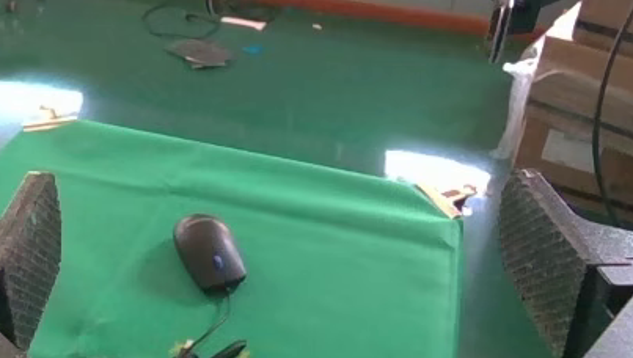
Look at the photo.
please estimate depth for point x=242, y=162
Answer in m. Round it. 0.90
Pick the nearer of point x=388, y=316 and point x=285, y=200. point x=388, y=316
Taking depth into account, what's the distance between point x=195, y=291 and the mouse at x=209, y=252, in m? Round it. 0.04
